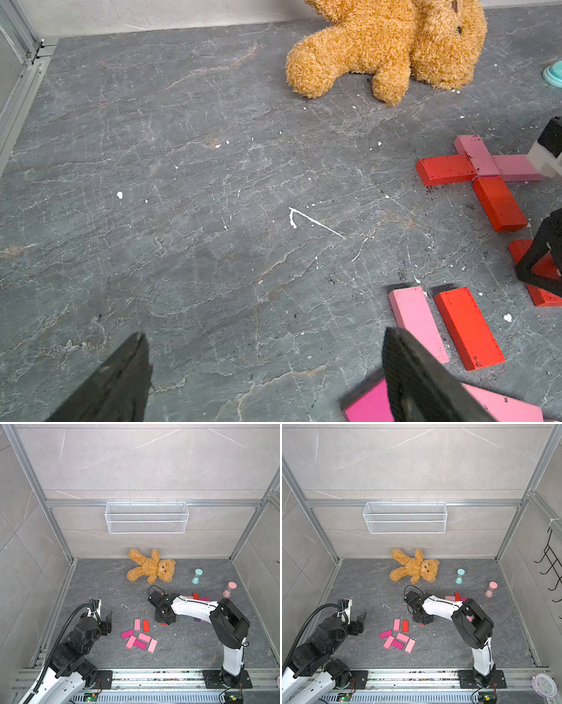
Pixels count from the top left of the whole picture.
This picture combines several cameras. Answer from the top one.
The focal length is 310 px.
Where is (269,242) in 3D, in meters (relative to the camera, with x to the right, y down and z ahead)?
(-0.014, 0.030, 0.334)

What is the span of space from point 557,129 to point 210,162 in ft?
1.15

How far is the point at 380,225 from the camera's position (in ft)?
1.15

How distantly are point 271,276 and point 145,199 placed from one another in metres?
0.17

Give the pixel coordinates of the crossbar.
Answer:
[483, 165]

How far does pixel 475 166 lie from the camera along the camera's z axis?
0.38m

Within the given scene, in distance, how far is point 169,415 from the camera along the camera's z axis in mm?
262

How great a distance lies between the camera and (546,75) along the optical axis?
481mm

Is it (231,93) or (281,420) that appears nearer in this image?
(281,420)

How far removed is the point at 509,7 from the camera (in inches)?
23.09

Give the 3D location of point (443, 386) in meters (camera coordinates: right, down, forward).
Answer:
(0.035, 0.035, 0.073)

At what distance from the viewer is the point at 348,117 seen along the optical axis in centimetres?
42.6

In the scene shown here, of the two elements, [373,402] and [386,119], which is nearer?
[373,402]

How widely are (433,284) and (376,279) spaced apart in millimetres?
56

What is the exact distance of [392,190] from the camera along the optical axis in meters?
0.37

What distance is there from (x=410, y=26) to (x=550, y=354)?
0.38m

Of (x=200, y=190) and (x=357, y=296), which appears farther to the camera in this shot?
(x=200, y=190)

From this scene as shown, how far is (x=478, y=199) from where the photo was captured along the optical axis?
0.37m
